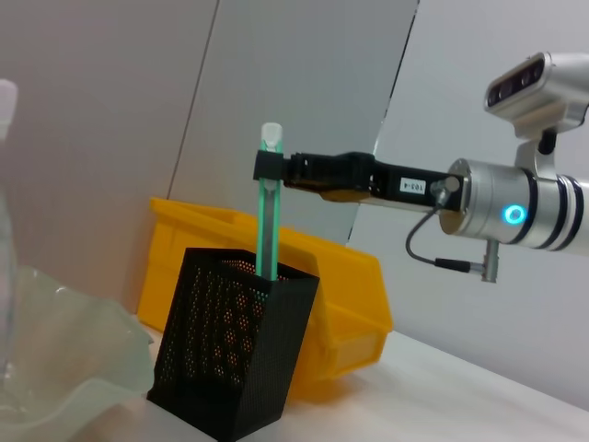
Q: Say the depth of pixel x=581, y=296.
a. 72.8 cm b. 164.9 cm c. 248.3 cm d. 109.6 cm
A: a.
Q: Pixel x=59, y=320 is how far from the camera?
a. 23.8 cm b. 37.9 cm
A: b.
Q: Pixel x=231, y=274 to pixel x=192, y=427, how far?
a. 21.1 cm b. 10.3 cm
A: b.
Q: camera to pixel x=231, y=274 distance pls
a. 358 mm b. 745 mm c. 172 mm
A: a.
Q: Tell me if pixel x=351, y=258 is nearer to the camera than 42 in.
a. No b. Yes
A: b.
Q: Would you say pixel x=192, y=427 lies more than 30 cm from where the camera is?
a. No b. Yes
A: b.
